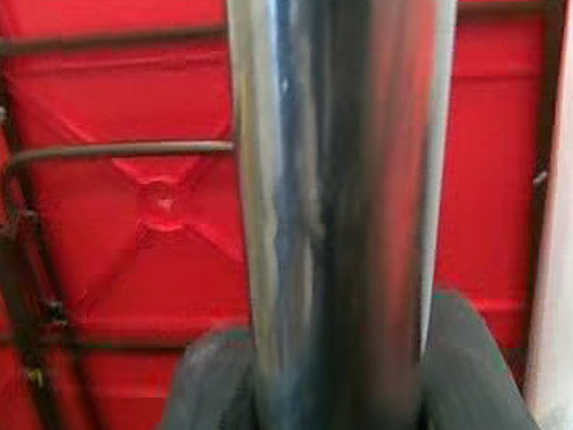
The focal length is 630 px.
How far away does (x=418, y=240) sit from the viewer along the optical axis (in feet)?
0.209

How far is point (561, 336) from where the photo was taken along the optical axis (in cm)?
87.4

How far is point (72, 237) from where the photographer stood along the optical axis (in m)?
0.811

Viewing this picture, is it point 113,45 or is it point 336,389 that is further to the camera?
point 113,45

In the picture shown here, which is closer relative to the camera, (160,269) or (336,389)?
(336,389)

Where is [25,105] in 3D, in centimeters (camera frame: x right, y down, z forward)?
(-31.2, -13.0, 73.2)

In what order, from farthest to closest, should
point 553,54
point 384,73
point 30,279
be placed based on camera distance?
point 30,279 > point 553,54 > point 384,73

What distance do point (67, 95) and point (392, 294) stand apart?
0.723m

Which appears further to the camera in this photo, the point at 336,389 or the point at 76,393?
the point at 76,393

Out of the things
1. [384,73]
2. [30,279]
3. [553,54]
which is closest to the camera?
[384,73]

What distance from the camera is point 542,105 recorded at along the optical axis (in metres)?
0.656

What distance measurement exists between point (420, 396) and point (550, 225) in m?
0.708

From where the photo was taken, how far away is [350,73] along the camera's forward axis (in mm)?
55

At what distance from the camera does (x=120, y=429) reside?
955mm

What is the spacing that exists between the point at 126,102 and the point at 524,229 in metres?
0.478

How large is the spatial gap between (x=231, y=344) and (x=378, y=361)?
1.8 centimetres

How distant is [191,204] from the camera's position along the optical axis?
2.501ft

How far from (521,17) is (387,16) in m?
0.634

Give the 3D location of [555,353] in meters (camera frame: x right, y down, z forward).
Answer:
(0.365, 0.187, 0.886)

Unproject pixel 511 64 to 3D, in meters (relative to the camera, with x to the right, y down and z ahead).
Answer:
(0.230, -0.155, 0.642)

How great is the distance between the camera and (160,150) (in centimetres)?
71.1

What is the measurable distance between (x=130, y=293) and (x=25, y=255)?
0.143m

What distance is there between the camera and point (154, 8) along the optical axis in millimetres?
656
